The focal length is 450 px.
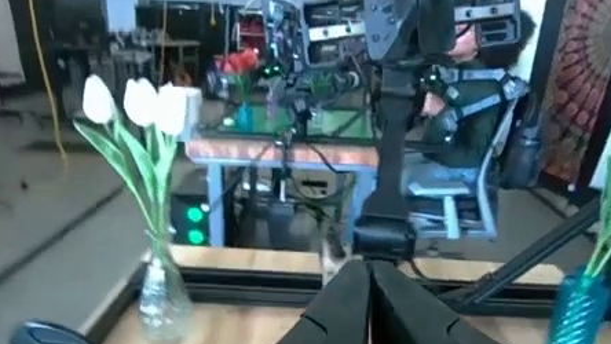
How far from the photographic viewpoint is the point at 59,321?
6.651ft

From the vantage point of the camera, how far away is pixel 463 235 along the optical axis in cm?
203.5

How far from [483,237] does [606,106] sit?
5.613 feet

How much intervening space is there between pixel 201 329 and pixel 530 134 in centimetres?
183.1

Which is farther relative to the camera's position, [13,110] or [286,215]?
[13,110]

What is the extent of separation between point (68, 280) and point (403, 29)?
2.536 metres

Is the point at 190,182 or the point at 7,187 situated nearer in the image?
the point at 190,182

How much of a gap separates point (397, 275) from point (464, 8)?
342 mm

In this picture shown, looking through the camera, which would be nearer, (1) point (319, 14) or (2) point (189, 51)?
(1) point (319, 14)

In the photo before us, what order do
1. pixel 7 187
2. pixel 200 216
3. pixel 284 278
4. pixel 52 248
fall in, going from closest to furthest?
pixel 284 278, pixel 200 216, pixel 52 248, pixel 7 187

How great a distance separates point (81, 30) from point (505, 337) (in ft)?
16.179

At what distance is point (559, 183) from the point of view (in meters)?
3.449

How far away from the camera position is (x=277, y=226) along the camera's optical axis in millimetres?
2820

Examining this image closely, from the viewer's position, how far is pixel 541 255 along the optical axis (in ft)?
2.035

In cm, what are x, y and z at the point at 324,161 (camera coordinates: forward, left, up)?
(170.5, -7.2, 3.7)

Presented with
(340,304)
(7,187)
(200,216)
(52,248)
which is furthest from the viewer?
(7,187)

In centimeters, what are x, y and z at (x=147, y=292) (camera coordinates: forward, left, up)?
(56.8, 20.0, -15.4)

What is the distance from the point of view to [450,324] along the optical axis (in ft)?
0.225

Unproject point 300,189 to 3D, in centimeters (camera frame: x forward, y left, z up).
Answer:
(299.6, 2.9, -11.8)

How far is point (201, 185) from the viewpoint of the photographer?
2.320 metres

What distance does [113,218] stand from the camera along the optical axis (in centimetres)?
324.2

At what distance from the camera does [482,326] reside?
62.2 centimetres

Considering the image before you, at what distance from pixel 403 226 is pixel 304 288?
189 mm
